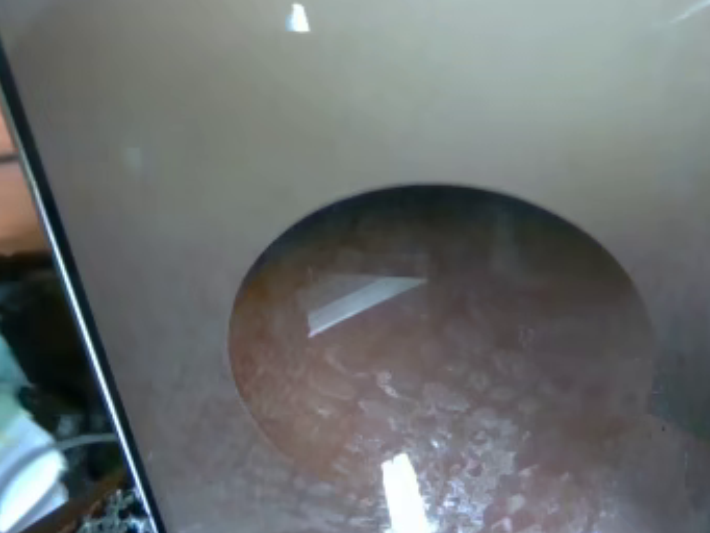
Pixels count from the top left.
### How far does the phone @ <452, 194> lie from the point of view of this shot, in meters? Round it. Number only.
0.06

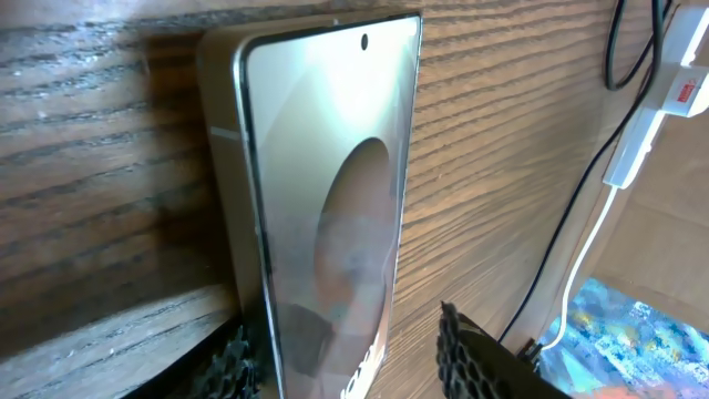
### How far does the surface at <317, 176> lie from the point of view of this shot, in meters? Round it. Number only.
0.08

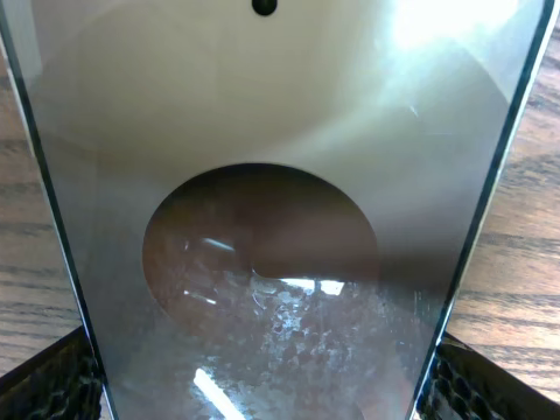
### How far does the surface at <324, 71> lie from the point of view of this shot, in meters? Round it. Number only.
0.06

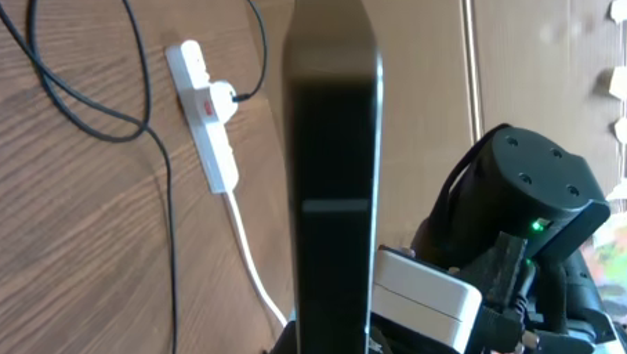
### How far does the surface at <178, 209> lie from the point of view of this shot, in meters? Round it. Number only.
0.55

